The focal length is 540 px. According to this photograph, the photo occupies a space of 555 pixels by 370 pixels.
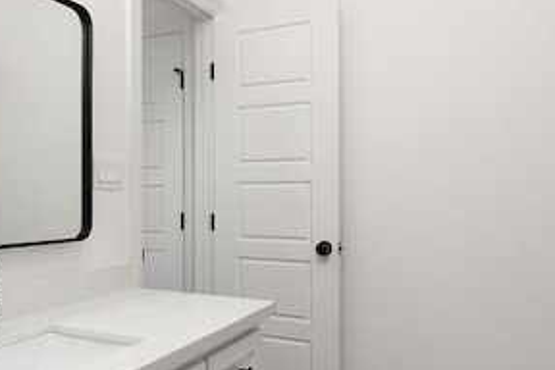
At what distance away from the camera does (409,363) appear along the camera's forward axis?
2501 millimetres

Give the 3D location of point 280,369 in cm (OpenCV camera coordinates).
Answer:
(0, 90, 259)

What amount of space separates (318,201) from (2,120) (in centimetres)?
145

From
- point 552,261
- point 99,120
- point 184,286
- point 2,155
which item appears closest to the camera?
point 2,155

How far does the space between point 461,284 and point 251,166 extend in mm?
1091

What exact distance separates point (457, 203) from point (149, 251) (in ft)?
6.01

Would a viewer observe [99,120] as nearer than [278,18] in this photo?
Yes

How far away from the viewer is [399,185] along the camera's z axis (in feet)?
8.34

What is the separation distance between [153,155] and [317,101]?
48.0 inches

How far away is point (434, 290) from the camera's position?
248 cm

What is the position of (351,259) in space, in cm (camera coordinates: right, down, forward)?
(34, 36, 262)

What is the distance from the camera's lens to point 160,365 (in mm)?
1151

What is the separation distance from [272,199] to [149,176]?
3.41 ft

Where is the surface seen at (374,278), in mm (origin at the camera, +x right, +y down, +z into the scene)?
(441, 445, 2575)

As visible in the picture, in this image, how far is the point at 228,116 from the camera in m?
2.72

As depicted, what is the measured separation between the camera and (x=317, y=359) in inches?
99.4

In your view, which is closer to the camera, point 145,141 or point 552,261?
point 552,261

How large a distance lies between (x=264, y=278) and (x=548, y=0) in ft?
5.56

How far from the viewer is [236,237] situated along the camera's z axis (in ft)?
8.81

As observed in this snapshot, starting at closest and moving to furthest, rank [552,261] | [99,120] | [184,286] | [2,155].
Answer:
[2,155]
[99,120]
[552,261]
[184,286]

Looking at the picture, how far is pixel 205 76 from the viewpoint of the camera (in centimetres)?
280

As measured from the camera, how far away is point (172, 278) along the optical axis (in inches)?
126

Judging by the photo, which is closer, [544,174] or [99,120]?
[99,120]
